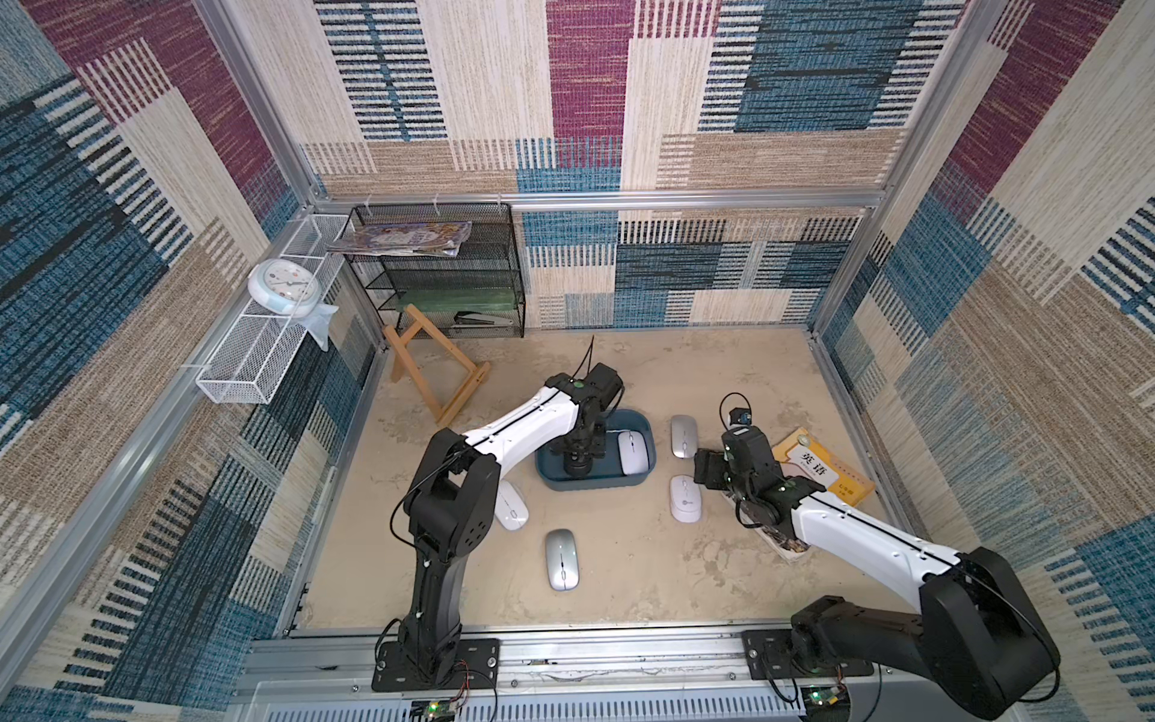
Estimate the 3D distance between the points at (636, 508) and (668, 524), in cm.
7.0
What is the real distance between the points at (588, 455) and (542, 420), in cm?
26.0
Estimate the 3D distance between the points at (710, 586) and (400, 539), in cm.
57.1
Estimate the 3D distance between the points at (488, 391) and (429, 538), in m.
0.58
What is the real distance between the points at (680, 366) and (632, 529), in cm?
44.8
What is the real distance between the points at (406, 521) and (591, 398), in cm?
30.0
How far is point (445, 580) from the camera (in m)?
0.57
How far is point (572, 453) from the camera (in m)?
0.83
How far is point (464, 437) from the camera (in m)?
0.55
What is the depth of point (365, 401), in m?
1.16
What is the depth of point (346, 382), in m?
1.09
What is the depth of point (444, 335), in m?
1.01
